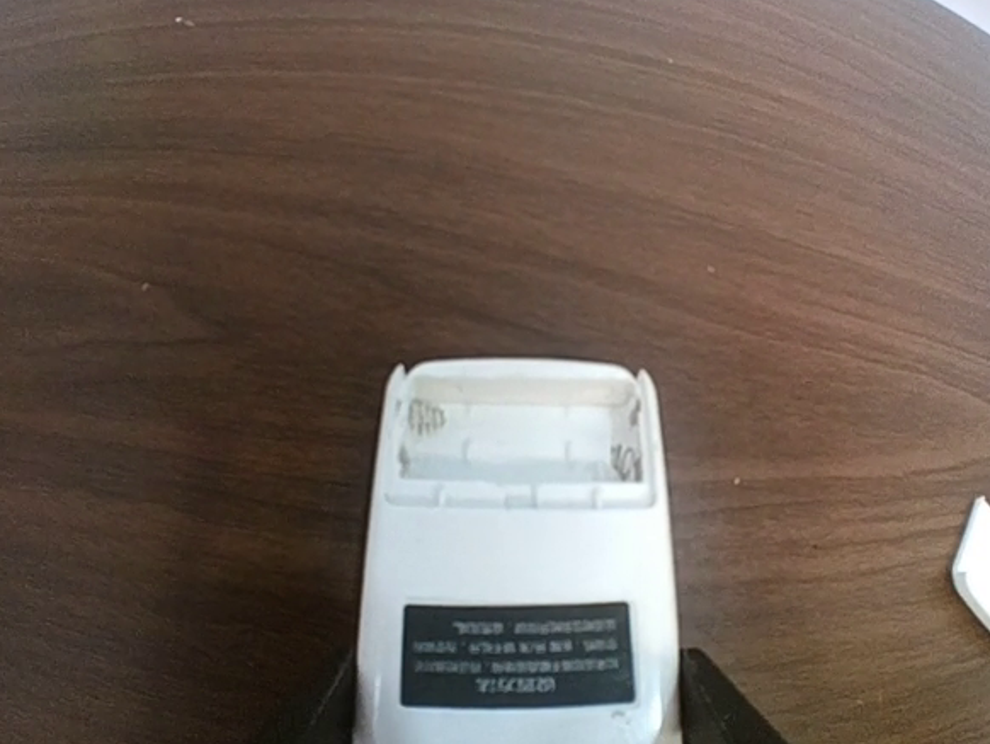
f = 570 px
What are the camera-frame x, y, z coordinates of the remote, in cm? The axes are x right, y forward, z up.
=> (0.1, 9.2, -3.2)
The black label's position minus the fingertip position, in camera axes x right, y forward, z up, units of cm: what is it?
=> (0.0, -0.9, 1.0)
